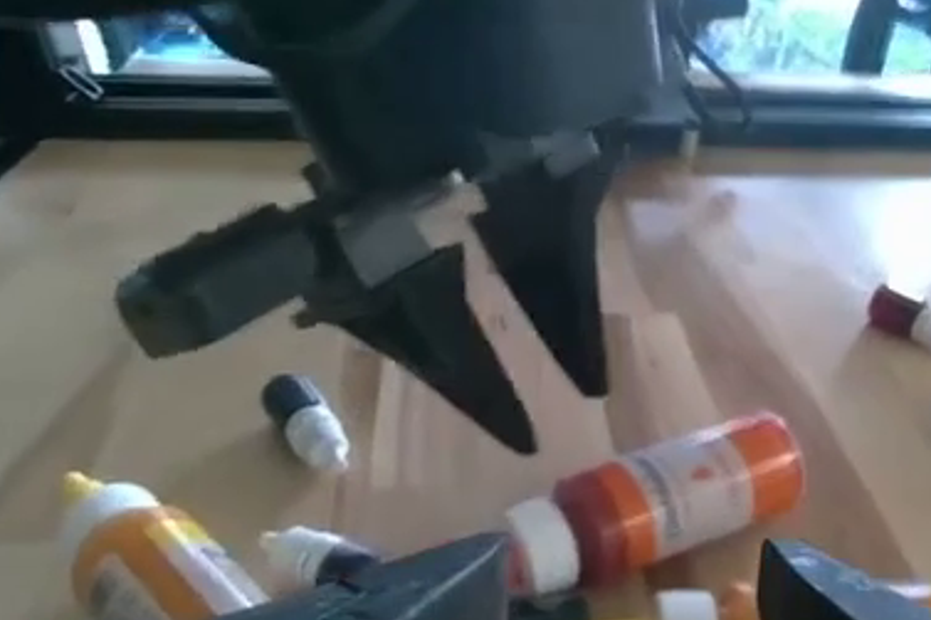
Estimate the straight-line distance from the gripper tips to the orange bottle at pixel x=677, y=502.
131 mm.
